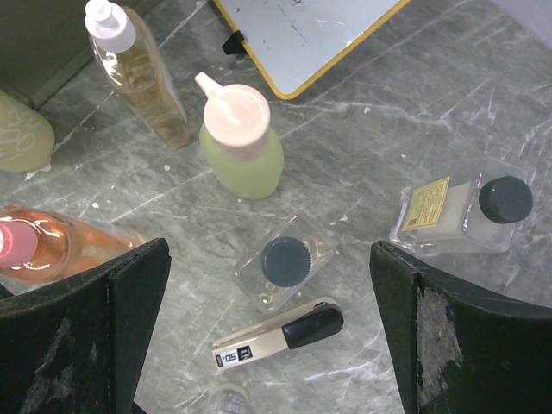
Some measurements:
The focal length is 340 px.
Prompt: What distance is the green bottle at 240,144 from the robot's fingertips? A rough figure will do.
Response: 112 mm.

Prompt: How far past the fingertips, in the pointing direction, is the yellow label at 428,198? A rough figure will do.
Response: 141 mm.

Prompt: Can you confirm the yellow label at 428,198 lies to the right of the end effector?
Response: Yes.

Prompt: How far across, left or right, is the black cap at 504,197 from the jaws? A rough figure will do.
Response: Right: 171 mm.

Prompt: Work out how far left or right the orange bottle at 45,246 is from the claw. A rough figure will do.
Response: Left: 159 mm.

Prompt: Tell me the along-axis distance from the gripper's tips to the black cap at 504,197. A rough figure will do.
Response: 84 mm.

